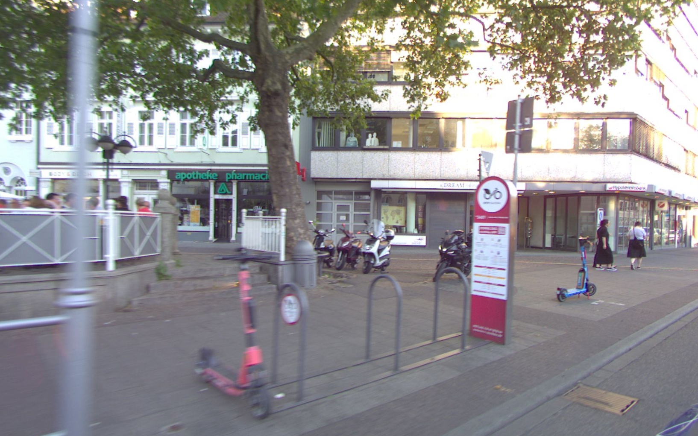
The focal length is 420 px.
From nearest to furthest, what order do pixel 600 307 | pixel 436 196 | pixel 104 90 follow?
pixel 104 90 < pixel 600 307 < pixel 436 196

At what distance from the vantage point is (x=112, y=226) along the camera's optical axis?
6023 mm

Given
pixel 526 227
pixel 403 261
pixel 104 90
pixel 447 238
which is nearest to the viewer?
pixel 104 90

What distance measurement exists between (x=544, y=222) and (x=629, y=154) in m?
5.43

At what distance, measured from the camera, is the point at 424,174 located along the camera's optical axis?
21.9 meters

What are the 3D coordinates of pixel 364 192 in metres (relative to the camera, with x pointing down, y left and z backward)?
(-1.32, -0.79, -22.85)

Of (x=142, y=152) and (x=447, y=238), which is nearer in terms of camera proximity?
(x=447, y=238)

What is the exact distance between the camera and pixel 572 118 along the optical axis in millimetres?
23389

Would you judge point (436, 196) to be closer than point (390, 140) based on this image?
Yes

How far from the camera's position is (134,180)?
2337 centimetres

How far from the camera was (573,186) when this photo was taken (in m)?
21.0

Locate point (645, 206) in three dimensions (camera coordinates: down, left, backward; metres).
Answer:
(-0.66, -18.15, -26.93)

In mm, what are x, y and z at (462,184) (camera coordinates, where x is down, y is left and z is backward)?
(-1595, -5544, -21148)

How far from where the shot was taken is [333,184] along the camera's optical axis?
2280cm

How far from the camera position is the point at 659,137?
24.1 meters

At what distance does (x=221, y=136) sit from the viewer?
22.9 m

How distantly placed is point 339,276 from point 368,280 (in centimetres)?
127

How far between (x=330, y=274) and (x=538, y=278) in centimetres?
544

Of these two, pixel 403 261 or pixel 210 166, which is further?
pixel 210 166

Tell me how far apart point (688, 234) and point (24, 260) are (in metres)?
40.7

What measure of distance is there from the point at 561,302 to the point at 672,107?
2504 centimetres

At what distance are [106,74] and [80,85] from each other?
13cm

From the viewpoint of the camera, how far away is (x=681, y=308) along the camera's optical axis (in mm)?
8042
